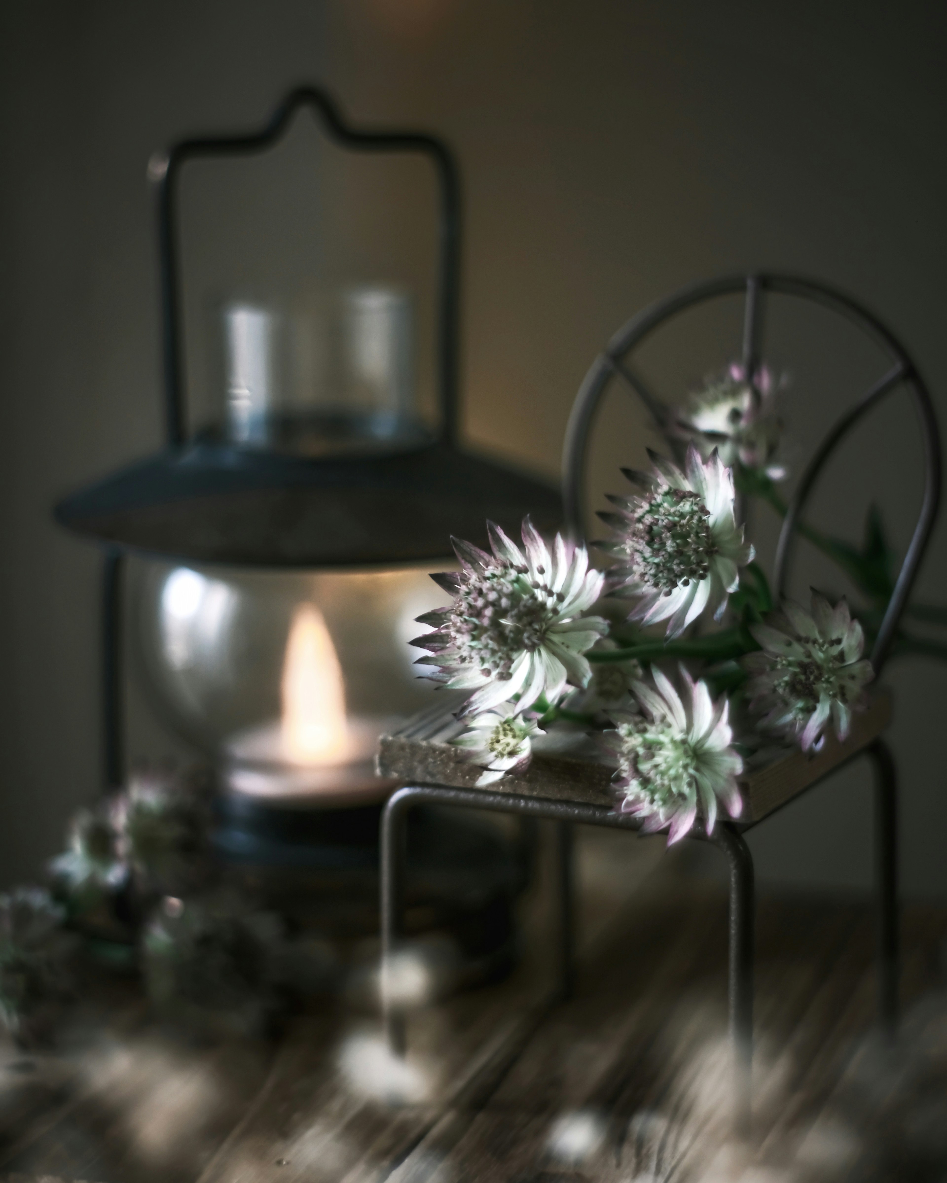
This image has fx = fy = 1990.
For a two-finger grasp, how wide is the lit candle, in m? Answer: 0.040 m
For a two-finger grasp, how wide is the miniature metal chair at (770, 783), in m? Answer: 0.082 m
Tell me the distance from the viewpoint to the miniature metal chair at (770, 783). Use m. Answer: 0.327 m
Let me know the depth of the lantern's glass globe. Use m. Answer: 0.406 m
